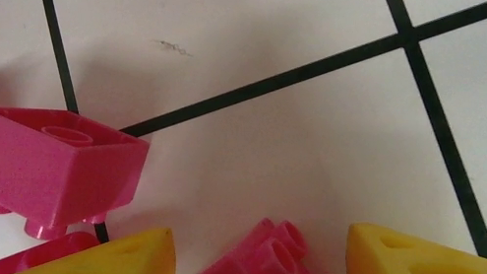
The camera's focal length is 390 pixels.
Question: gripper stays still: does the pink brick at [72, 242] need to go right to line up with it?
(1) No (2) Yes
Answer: 2

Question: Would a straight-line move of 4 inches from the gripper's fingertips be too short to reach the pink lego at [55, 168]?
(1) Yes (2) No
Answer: 2

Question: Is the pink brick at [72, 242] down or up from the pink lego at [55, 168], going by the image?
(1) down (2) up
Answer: 1

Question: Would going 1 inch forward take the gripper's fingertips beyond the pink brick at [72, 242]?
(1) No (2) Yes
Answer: 2

